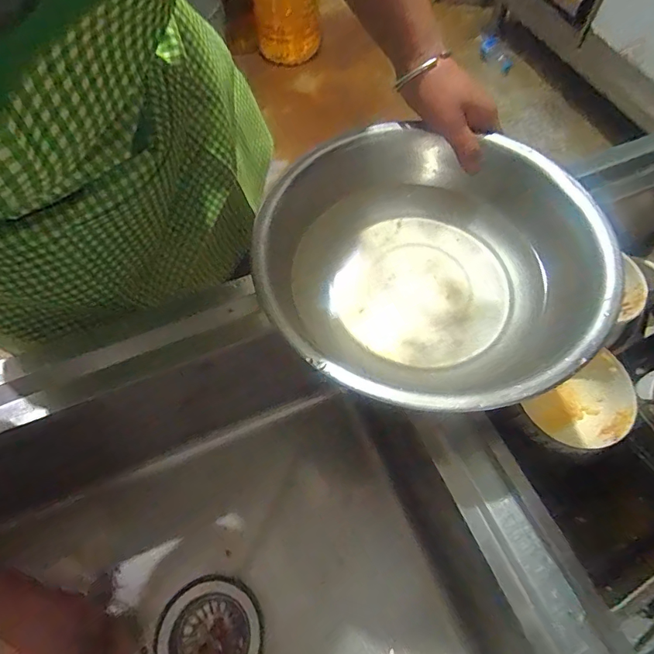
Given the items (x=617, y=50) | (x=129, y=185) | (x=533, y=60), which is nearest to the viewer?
(x=129, y=185)

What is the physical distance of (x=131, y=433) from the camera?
0.485 metres

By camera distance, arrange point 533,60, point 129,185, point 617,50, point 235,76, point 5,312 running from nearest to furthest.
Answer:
point 129,185, point 5,312, point 235,76, point 617,50, point 533,60

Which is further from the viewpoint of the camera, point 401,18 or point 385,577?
point 385,577

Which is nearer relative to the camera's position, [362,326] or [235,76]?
[362,326]

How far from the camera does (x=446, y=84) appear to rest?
38.8 centimetres

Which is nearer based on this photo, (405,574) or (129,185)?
(129,185)

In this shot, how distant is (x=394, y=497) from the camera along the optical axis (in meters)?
0.498

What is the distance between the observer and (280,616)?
0.463 meters

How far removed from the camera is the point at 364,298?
0.401 metres

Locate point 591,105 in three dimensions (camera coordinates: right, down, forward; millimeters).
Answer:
(895, -748, 1476)

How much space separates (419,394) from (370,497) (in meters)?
0.265

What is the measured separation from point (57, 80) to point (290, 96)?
1.820 m

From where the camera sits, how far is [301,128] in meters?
1.837

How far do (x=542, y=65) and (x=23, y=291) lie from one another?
5.983 ft

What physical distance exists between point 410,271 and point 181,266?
0.986 ft

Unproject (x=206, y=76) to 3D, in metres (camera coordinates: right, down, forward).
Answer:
(-0.138, -0.287, 0.501)

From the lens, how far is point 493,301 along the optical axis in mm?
397

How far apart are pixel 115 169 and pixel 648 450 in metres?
0.562

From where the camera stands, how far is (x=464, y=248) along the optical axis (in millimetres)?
424

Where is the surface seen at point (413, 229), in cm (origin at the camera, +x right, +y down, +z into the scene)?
(8.6, -9.6, 43.3)

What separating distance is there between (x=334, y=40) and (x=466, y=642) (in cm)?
191.5

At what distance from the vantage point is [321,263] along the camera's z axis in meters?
0.411
